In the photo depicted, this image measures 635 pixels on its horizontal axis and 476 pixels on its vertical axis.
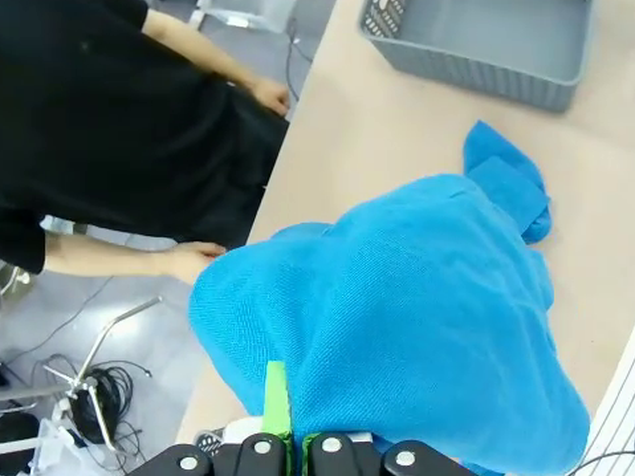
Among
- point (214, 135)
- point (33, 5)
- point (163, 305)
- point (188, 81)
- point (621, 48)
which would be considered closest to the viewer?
point (33, 5)

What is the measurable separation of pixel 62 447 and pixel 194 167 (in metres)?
2.093

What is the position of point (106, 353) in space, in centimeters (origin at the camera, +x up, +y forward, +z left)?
(-53.7, 203.1, 96.7)

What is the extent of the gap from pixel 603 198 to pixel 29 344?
106.16 inches

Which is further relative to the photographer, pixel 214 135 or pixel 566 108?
pixel 214 135

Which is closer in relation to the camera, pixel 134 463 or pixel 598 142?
pixel 598 142

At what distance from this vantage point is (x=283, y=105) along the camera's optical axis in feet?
3.220

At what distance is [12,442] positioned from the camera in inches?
77.70

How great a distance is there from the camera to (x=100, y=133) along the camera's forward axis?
0.635 m

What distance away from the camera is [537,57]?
2.029ft

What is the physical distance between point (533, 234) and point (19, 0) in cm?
74.2

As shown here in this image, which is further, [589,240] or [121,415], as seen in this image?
[121,415]

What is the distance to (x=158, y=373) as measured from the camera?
1895 millimetres

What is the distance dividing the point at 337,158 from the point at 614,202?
41.5cm

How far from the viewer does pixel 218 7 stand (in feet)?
6.281

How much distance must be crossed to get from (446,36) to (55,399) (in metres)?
2.461

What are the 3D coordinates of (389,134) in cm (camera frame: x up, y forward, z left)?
(15.4, 70.5, -10.8)

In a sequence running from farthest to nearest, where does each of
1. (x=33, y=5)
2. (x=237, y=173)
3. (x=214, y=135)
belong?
1. (x=237, y=173)
2. (x=214, y=135)
3. (x=33, y=5)

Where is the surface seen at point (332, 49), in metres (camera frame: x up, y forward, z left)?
(0.311, 0.755, -0.027)

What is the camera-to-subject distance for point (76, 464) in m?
2.050

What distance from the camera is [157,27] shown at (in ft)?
2.304

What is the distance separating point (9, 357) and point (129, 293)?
114.8 cm

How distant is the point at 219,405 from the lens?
0.769 meters
